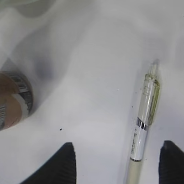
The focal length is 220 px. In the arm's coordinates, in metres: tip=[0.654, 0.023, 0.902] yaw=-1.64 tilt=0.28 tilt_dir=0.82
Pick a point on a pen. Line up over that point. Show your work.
Pen: pixel (144, 130)
Spot straight below the gripper: (137, 100)
Offset right in the picture ≈ 0.008 m
Offset up in the picture ≈ -0.028 m
Picture right, in the arm's axes = (cos(yaw), sin(yaw)) = (cos(-1.64), sin(-1.64)) = (-0.069, -0.998)
Picture up, in the arm's axes = (-sin(yaw), cos(yaw)) = (0.998, -0.069)
Move = offset right · picture right + offset up · picture up = 0.008 · (-0.069, -0.998) + (-0.028) · (0.998, -0.069) = (-0.028, -0.006) m
Goal = tip + move = (0.654, 0.023) + (-0.028, -0.006) = (0.626, 0.017) m
Length of the move = √((-0.028)² + (-0.006)²) = 0.029 m
Lined up before the move (within 0.02 m)? 0.029 ≥ 0.02, so no
